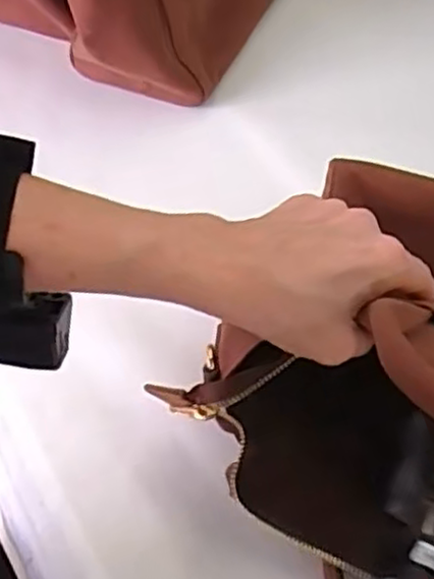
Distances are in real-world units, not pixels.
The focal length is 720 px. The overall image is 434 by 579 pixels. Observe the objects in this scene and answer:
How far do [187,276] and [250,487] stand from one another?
5.46 inches

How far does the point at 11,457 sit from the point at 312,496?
171mm

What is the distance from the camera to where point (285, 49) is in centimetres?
65.5

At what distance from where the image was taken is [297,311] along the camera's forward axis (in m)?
0.311

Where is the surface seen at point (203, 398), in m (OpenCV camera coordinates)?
(-0.006, 0.056, 0.384)

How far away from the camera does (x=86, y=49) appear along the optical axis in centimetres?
53.0

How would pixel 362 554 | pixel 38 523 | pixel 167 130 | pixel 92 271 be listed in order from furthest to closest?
pixel 167 130, pixel 38 523, pixel 362 554, pixel 92 271

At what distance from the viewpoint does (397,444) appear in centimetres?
40.7

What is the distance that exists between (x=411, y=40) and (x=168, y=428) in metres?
0.438

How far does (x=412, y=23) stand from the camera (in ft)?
2.175

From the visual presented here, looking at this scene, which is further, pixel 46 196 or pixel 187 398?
pixel 187 398

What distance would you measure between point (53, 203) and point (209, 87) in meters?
0.329

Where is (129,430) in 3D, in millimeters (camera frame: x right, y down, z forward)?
(-49, 79, 429)

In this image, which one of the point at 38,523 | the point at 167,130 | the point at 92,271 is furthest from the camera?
the point at 167,130

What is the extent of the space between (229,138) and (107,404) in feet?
0.810

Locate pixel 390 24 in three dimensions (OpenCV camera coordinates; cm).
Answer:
(16.9, -25.8, 66.5)

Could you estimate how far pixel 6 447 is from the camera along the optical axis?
0.432m

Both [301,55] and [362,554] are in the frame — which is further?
[301,55]

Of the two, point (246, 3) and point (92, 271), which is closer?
point (92, 271)

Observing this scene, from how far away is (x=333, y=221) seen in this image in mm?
330

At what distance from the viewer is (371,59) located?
2.073 ft

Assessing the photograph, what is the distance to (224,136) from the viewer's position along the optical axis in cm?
57.7

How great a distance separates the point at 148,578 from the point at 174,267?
19.3 cm
